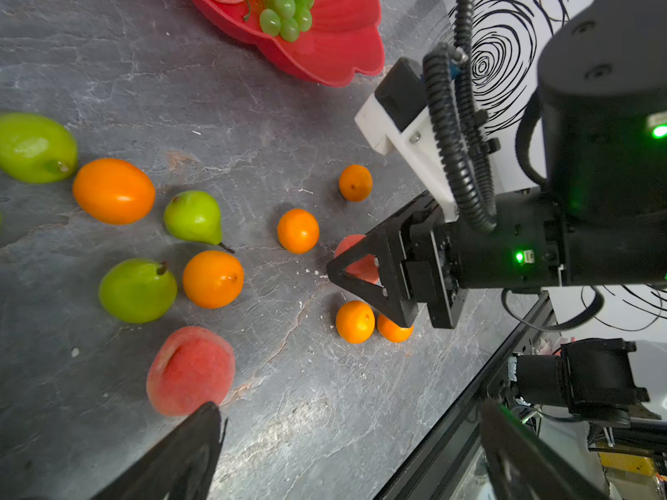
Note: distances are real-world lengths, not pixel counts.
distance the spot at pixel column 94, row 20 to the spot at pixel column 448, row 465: 44.7 centimetres.
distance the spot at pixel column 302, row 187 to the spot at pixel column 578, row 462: 69.9 centimetres.
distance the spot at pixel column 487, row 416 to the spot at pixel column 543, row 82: 10.8 centimetres.
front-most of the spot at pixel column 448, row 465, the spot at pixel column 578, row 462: The spot at pixel column 448, row 465.
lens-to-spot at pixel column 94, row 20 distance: 18.6 centimetres.
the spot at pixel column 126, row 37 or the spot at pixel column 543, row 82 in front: The spot at pixel column 543, row 82.
